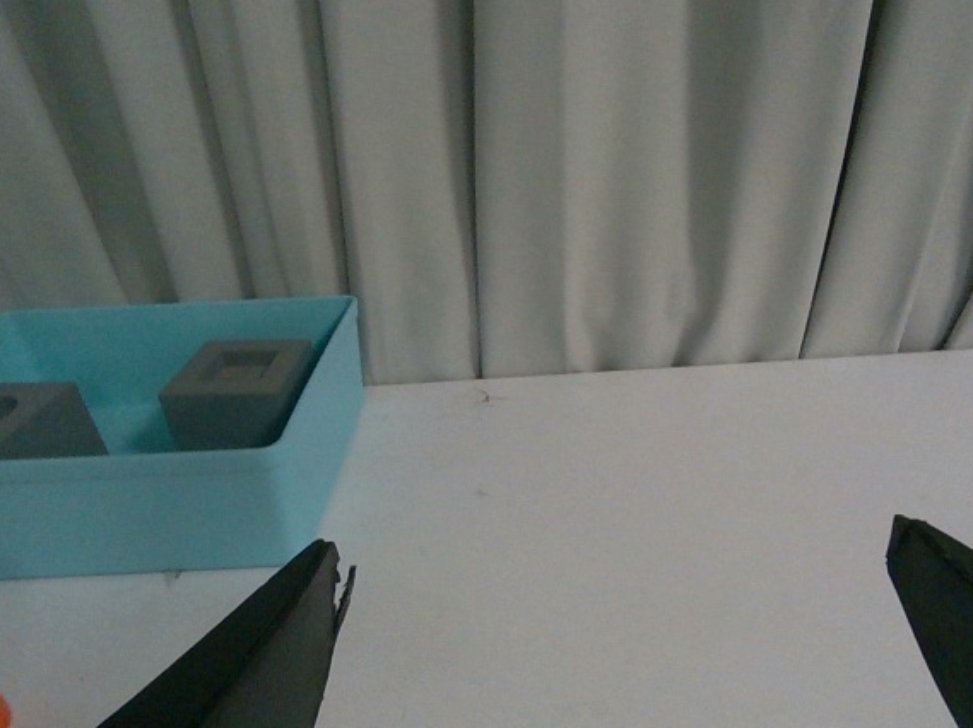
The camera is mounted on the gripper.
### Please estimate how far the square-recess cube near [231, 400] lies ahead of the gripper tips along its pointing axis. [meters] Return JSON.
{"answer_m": 0.345}

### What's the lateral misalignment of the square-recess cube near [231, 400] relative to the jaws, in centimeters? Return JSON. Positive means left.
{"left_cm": 22.5}

